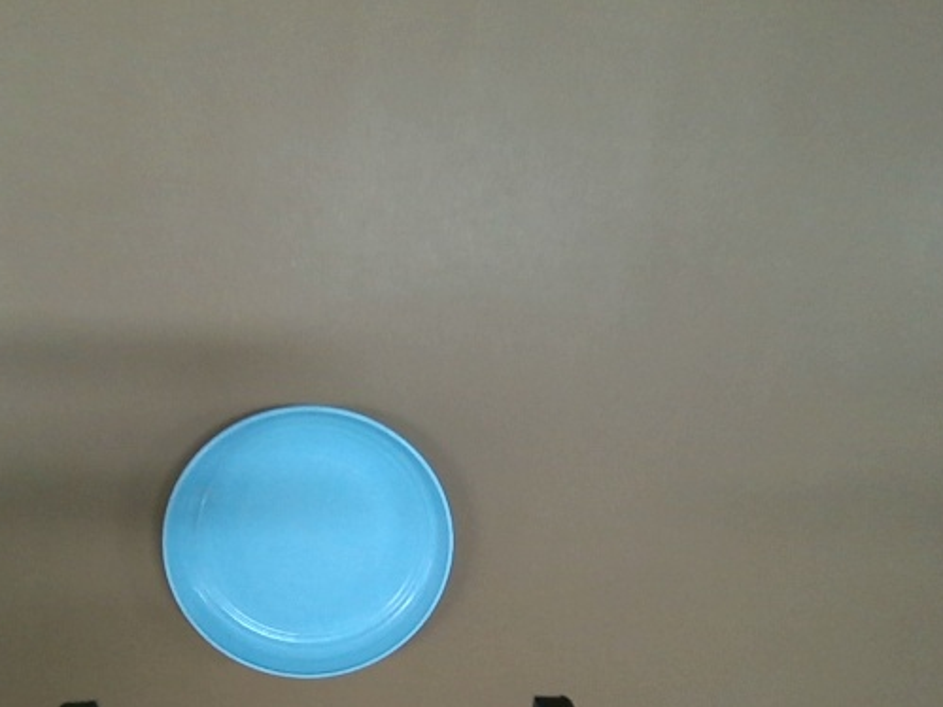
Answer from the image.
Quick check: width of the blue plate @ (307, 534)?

19.8 cm

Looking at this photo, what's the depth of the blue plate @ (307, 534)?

52.1 cm

